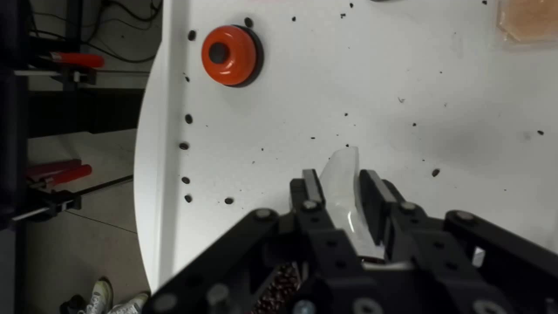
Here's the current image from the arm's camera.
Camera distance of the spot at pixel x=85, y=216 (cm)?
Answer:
167.6
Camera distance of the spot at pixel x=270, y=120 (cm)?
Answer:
38.6
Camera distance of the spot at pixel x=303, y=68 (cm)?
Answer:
36.0
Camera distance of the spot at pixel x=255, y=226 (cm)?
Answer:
11.3
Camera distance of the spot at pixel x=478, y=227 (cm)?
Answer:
11.5
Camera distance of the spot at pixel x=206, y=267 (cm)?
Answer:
9.4
